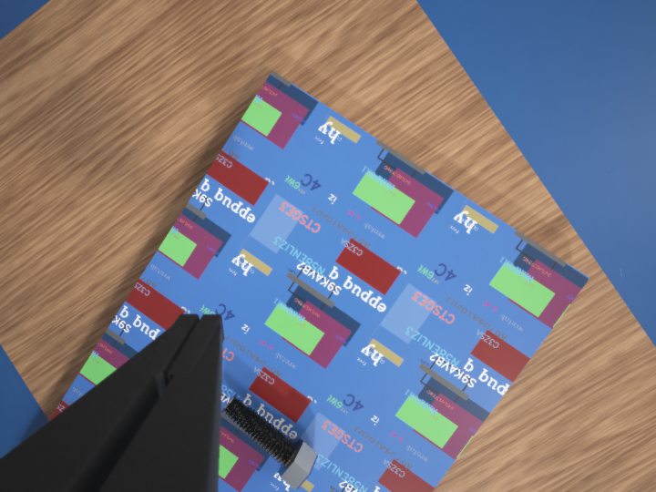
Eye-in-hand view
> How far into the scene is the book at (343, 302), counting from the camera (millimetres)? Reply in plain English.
Roughly 146 mm.
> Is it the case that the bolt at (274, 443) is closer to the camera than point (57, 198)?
yep
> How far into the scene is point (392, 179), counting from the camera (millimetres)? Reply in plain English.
I'd estimate 143 mm.
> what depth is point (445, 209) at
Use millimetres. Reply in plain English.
141 mm from the camera.
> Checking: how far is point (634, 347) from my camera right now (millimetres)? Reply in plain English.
It's about 148 mm away.
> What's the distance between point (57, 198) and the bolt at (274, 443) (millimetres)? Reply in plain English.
About 162 mm.
